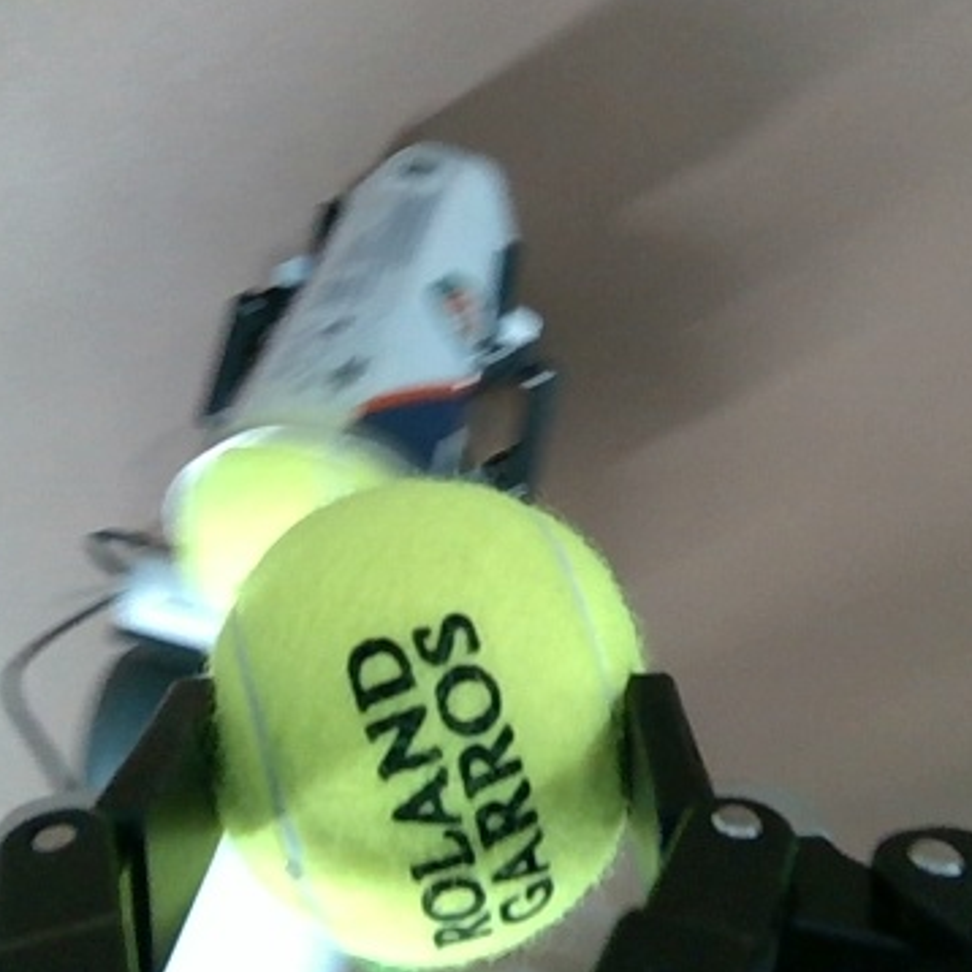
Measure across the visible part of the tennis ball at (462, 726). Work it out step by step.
Real size ≈ 5.3 cm
Opposite edges: (217, 703), (617, 741)
Apparent size = sqrt((617 - 217)^2 + (741 - 703)^2) = 402 px
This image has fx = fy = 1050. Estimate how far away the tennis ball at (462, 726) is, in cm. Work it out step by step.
Depth = focal length * real size / apparent size = 1050 * 5.3 / 402 = 13.8 cm
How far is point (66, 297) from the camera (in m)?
0.525
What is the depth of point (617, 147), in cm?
45.0
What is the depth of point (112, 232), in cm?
50.1
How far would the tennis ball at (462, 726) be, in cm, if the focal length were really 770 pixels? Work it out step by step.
Depth = focal length * real size / apparent size = 770 * 5.3 / 402 = 10.2 cm
